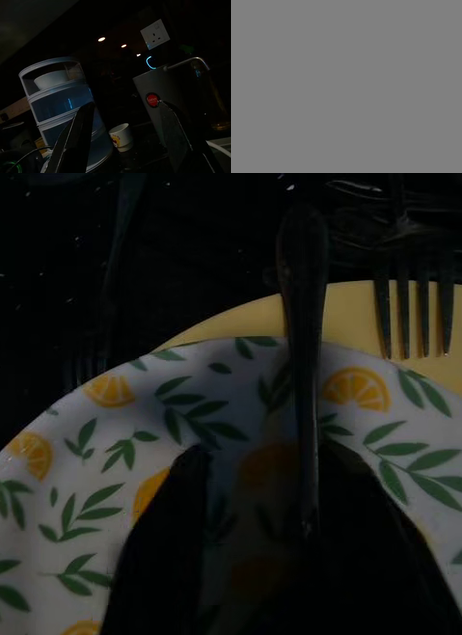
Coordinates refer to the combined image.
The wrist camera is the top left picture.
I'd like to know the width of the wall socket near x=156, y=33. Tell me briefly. Edge to edge, the wall socket near x=156, y=33 spans 3.4 inches.
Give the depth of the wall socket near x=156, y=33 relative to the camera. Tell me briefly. Seen from the camera, the wall socket near x=156, y=33 lies at a depth of 22.6 inches.
